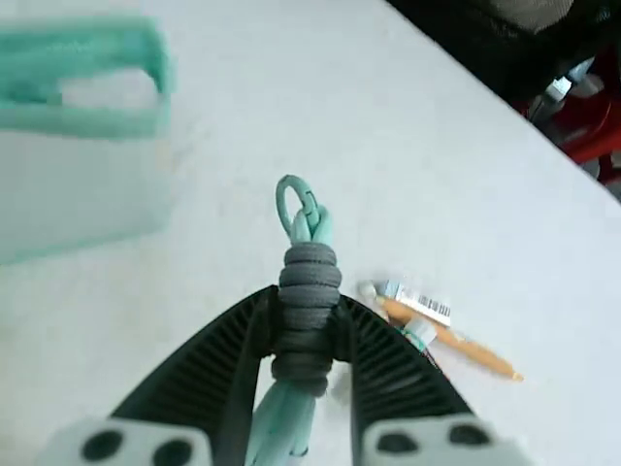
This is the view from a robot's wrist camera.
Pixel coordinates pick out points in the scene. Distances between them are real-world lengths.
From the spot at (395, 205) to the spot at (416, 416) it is 13.1 in.
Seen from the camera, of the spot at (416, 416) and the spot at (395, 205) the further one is the spot at (395, 205).
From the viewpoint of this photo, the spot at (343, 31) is 16.7 in away.
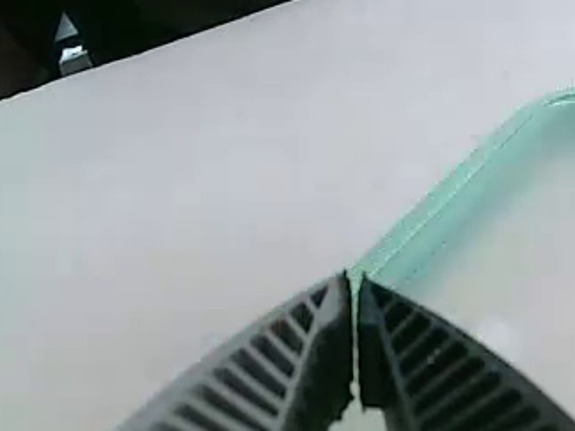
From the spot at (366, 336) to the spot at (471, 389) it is 0.9 in.
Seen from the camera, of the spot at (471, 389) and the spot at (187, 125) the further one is the spot at (187, 125).
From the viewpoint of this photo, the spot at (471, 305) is 11.1 in away.
